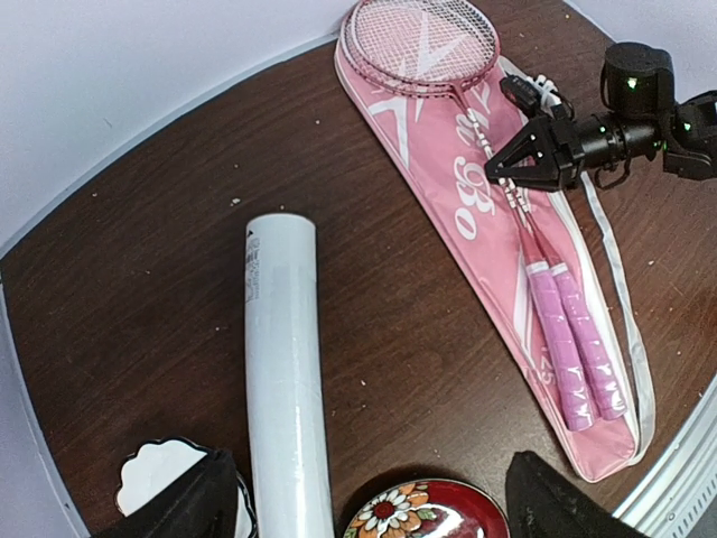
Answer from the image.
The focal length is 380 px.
- What left/right and up/down correction puts the pink bag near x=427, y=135 dead ahead of the jaws? Measure in centimetres. A rough figure will do. Just the number. Use signs: + is right and up.
= [+7, +7]
- Relative distance to fingertips: is the white strap near x=635, y=348 or the racquet handle near x=543, y=288 closer?
= racquet handle
- Forward gap along the gripper's axis between gripper tips and the pink bag? Measure in centimetres. A rough figure will do. Just the number.
= 39
